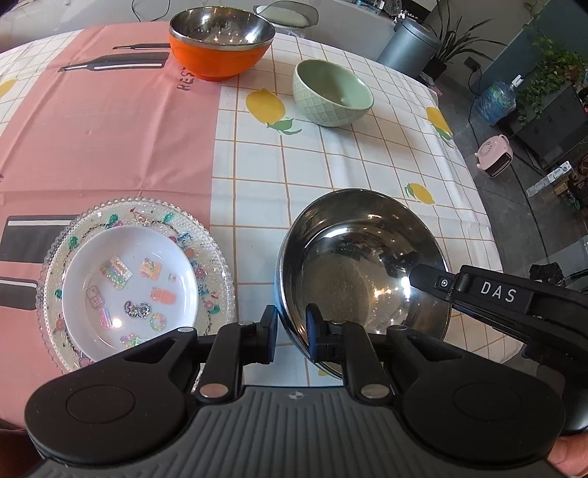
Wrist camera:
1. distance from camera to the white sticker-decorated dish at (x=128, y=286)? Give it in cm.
About 15.6cm.
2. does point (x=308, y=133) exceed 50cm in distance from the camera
no
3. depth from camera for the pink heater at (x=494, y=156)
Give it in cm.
It's roughly 109.9cm from the lens.
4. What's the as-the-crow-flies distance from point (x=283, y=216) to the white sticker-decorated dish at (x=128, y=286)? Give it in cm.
Best guess: 13.6cm.
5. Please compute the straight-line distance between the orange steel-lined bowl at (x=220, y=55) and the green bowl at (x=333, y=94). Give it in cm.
About 15.0cm apart.
